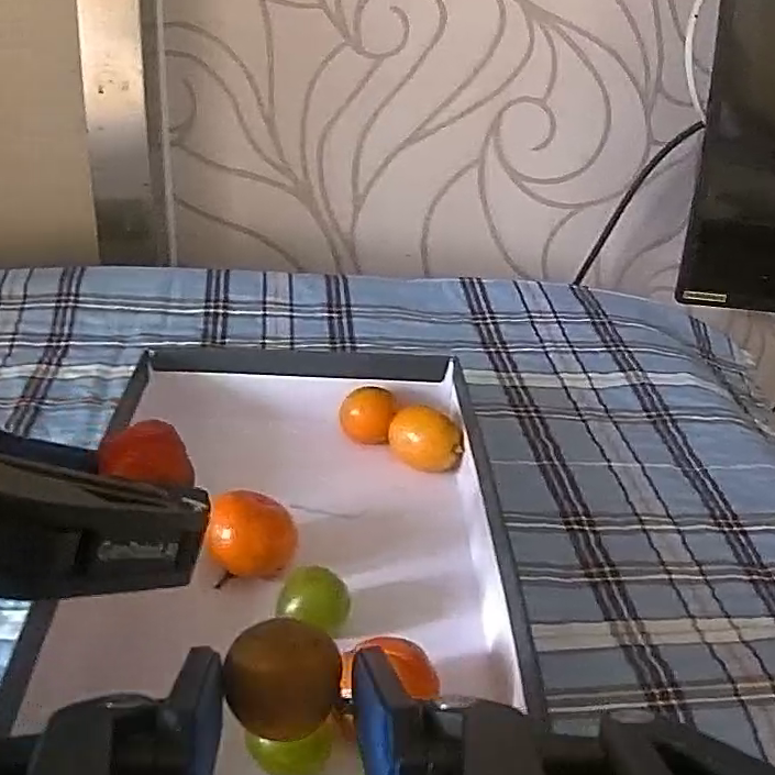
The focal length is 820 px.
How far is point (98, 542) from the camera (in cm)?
16.1
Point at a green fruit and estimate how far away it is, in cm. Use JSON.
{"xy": [311, 596], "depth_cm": 30.8}
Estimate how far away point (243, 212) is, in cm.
70.9
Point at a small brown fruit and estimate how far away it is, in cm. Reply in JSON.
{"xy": [280, 675], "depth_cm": 13.7}
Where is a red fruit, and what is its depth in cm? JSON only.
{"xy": [150, 453], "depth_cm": 26.8}
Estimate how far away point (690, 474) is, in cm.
41.5
